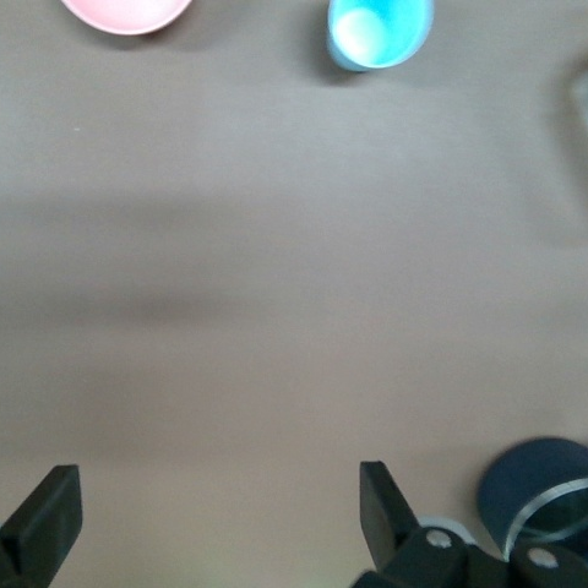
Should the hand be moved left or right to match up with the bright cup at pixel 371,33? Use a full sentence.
Relative to the end effector, the bright cup at pixel 371,33 falls on the right.
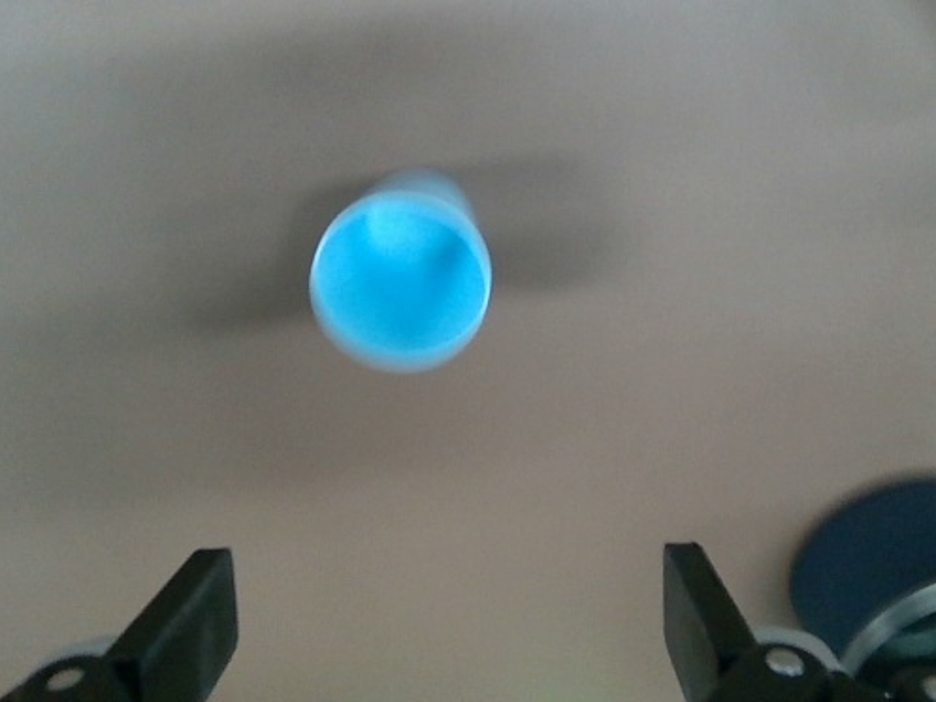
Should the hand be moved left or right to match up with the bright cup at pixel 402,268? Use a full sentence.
Relative to the end effector, the bright cup at pixel 402,268 falls on the left.
